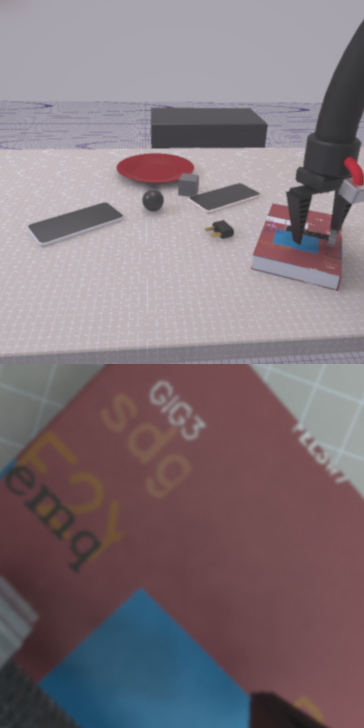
What is the true 3D distance from the book located at [154, 648] to the point at [310, 629]? ~3.2 centimeters
What is the true 3D distance from the point at [112, 572] to the point at [279, 629]? ~3.6 centimeters
What is the true 3D distance from the point at [88, 599] to the point at [86, 504]? ~1.9 centimeters
What is the true 3D distance from the point at [115, 575] to the point at [59, 666]? ~2.2 centimeters
Range to the book located at [154, 648]? ~10.9 centimeters
